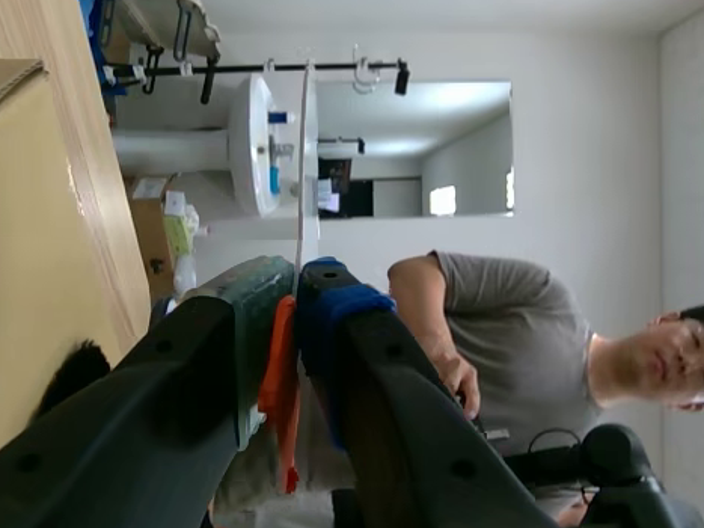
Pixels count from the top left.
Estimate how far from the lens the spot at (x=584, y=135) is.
2.45 m
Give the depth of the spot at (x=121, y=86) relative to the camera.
1.83 m
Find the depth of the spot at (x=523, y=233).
2.49 m
